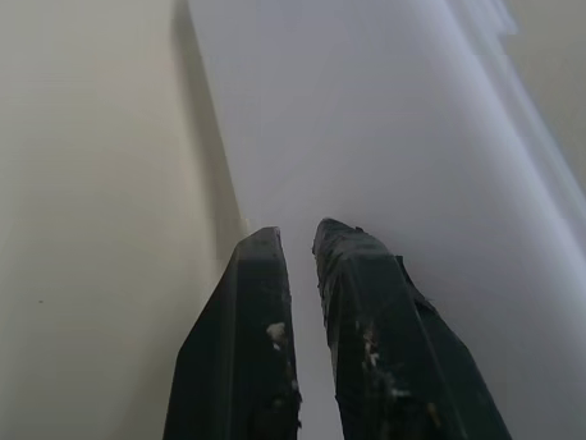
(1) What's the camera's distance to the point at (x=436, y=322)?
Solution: 0.067m
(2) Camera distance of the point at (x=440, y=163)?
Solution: 0.096m
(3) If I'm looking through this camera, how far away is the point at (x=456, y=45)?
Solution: 0.084m
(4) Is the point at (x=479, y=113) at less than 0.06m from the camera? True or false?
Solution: false
